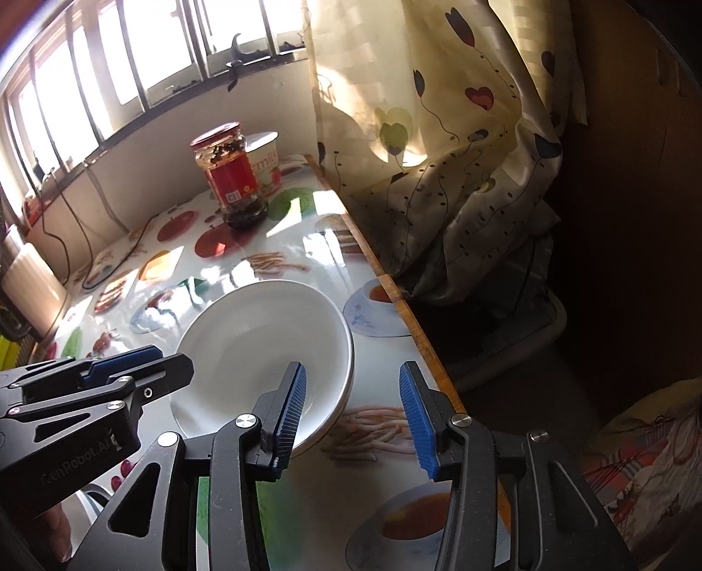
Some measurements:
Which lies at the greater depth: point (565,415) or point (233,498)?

point (565,415)

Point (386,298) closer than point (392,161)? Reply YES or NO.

YES

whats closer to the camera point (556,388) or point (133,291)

point (133,291)

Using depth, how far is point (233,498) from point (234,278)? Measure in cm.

24.9

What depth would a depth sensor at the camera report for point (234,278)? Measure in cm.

26.6

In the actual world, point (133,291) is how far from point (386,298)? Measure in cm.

34.6

